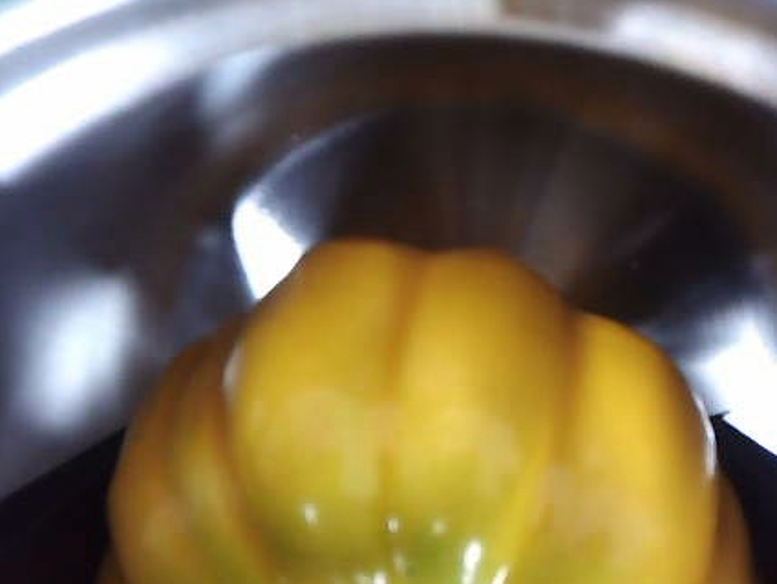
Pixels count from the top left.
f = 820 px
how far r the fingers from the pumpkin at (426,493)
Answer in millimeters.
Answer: 51 mm.
